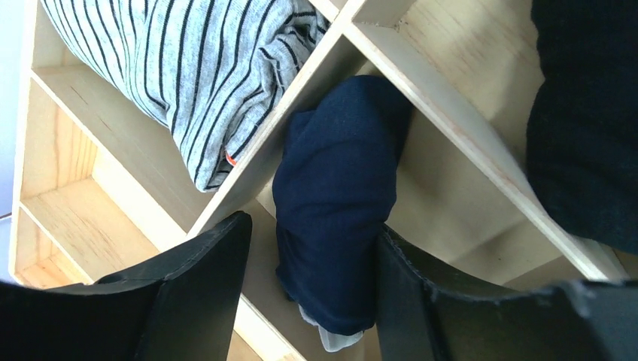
How far is the slanted wooden divider at pixel (248, 173) from where the picture was taken in cm? Number only.
12.3
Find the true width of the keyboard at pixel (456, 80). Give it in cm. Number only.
Keyboard not visible.
Find the grey-and-white striped cloth and give the pixel.
(195, 68)
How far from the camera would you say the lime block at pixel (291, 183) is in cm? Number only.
Lime block not visible.
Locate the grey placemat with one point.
Can't see any grey placemat.
Find any navy-blue fabric underwear. Give the pixel, then the depth in cm.
(335, 165), 9.5 cm
